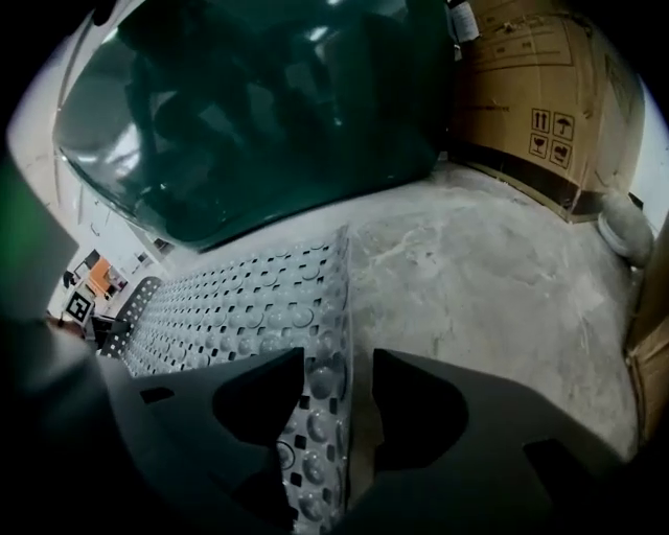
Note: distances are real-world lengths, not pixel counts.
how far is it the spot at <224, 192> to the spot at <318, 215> 19.2 centimetres
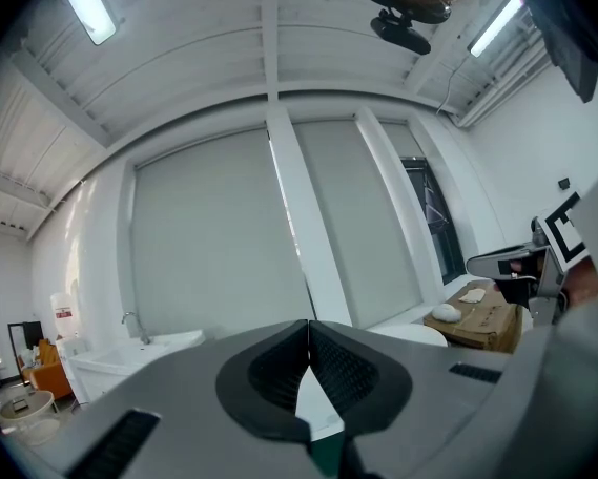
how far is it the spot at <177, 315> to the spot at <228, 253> 67.4 centimetres
